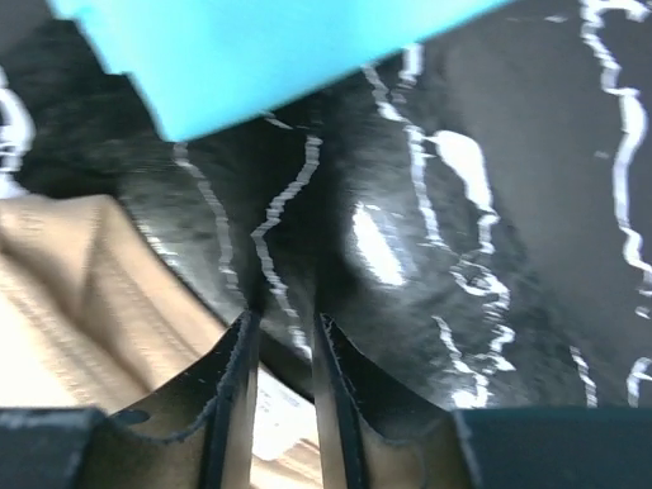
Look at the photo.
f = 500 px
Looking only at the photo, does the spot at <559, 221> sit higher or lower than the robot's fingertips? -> higher
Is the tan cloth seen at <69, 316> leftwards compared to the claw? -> yes
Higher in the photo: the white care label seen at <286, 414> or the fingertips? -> the fingertips
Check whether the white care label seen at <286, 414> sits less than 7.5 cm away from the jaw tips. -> yes
